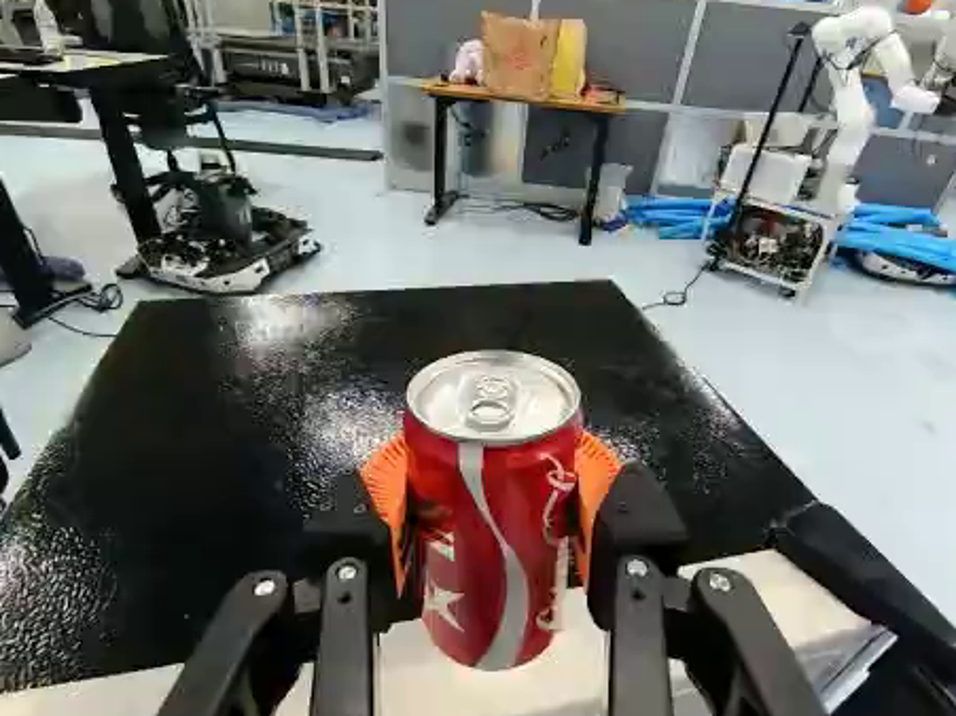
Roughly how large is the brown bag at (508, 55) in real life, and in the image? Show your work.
Real size: about 29.8 cm
Edge pixels: (483, 52), (551, 60)
Size in the image = sqrt((551 - 483)^2 + (60 - 52)^2) = 68 px
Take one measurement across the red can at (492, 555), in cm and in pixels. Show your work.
Real size: about 11.7 cm
Edge pixels: (492, 352), (492, 668)
Size in the image = 668 - 352 = 316 px
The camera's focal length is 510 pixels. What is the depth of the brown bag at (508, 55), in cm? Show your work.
Depth = focal length * real size / size in the image = 510 * 29.8 / 68 = 223.5 cm
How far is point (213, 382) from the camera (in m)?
0.366
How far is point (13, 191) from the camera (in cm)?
281.4
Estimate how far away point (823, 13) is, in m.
2.492
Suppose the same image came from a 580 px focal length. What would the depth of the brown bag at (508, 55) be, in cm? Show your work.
Depth = focal length * real size / size in the image = 580 * 29.8 / 68 = 254.2 cm
